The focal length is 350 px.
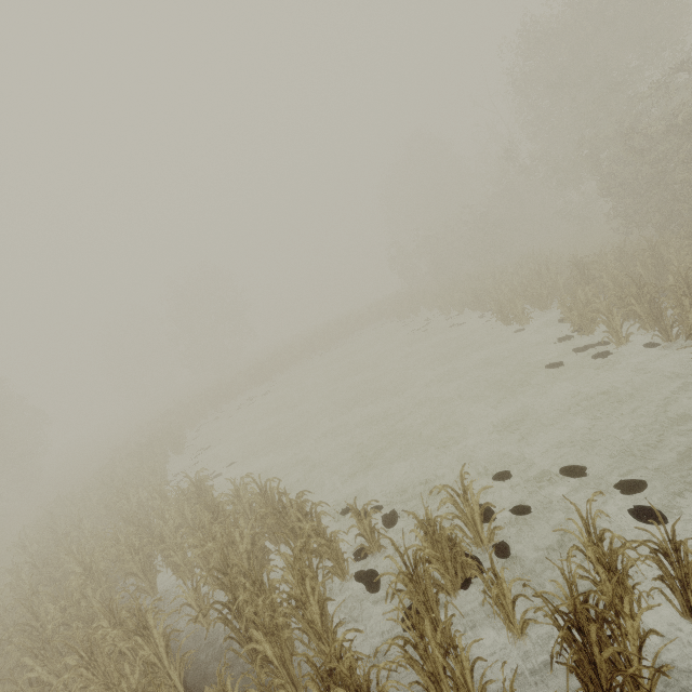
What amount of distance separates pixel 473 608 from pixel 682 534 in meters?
3.41

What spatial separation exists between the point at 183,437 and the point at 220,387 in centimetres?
586

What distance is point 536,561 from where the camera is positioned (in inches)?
232

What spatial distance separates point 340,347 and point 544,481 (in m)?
23.7

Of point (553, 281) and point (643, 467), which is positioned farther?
point (553, 281)

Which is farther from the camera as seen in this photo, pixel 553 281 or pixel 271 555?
pixel 553 281

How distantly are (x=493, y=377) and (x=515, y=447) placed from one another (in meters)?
4.57

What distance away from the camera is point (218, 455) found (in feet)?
60.5

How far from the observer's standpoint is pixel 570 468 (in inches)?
273

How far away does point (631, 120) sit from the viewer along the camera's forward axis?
1529 centimetres

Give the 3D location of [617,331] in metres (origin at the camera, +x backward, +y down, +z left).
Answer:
(-10.04, -0.42, -7.89)

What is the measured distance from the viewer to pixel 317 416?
17.5m

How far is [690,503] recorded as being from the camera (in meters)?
5.71

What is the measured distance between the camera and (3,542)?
57.9 feet

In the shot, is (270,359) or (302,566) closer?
(302,566)

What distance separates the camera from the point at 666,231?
13.3m

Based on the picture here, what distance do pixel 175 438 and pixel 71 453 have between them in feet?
100

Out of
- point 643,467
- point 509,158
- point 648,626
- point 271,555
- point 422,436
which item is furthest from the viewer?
point 509,158

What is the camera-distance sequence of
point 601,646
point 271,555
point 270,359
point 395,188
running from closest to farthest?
1. point 601,646
2. point 271,555
3. point 270,359
4. point 395,188

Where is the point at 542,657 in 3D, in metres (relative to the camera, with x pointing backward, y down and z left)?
(-4.57, 4.12, -2.59)

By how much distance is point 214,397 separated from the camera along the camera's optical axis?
28312 mm
